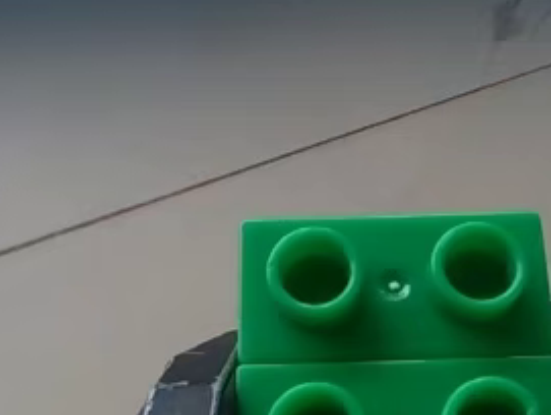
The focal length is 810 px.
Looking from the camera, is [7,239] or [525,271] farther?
[7,239]

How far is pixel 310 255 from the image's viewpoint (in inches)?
3.43

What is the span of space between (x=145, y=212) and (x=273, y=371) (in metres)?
0.083

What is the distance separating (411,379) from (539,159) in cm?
9.9

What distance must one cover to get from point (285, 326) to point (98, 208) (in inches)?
3.32

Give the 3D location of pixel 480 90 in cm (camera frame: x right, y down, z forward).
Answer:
(4.5, -2.5, 17.7)

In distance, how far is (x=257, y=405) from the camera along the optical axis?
0.263 ft

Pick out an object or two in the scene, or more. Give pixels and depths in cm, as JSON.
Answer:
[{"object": "green cube", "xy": [393, 373], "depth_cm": 8.0}]

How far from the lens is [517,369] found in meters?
0.080

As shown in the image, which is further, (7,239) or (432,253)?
(7,239)

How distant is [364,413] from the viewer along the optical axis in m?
0.079

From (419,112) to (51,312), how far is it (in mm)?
86

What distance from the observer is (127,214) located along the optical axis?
159 mm

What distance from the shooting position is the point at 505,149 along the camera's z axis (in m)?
0.167

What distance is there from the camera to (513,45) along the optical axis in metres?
0.184

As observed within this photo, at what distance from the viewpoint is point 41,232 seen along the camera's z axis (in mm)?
157

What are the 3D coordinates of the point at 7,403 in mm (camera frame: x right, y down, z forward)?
(-46, 34, 136)
